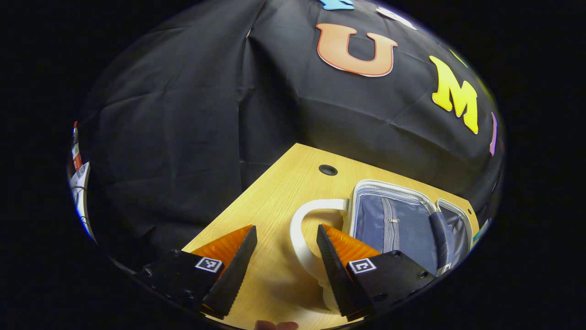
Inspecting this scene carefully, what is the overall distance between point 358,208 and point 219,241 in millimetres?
175

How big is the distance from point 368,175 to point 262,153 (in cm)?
37.1

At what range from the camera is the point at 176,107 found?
286 millimetres

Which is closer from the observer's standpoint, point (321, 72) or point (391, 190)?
point (391, 190)

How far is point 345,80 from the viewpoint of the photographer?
351 mm

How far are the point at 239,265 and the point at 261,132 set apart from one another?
470 mm

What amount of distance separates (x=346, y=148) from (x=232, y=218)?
41.4 cm

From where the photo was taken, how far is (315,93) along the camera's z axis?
0.39 m

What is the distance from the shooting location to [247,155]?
0.52 metres

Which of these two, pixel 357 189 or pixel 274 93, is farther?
pixel 274 93

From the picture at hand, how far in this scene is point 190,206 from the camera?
0.46 meters

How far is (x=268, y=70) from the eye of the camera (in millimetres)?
379

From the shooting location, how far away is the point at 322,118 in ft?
1.41

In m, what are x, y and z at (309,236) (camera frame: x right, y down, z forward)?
(0.024, 0.110, 0.179)

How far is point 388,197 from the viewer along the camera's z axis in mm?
212

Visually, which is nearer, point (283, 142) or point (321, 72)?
point (321, 72)

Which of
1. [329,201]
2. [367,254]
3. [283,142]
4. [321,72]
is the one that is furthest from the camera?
[283,142]

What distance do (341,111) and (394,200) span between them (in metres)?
0.33

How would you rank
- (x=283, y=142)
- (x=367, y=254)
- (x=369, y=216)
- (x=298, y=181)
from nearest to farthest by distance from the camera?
(x=367, y=254)
(x=369, y=216)
(x=298, y=181)
(x=283, y=142)

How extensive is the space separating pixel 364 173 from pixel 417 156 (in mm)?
243

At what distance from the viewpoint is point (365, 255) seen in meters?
0.08

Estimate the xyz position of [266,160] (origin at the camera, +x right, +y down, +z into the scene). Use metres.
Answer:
(-0.098, -0.027, 0.537)

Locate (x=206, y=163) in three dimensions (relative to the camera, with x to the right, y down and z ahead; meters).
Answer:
(-0.290, -0.011, 0.431)
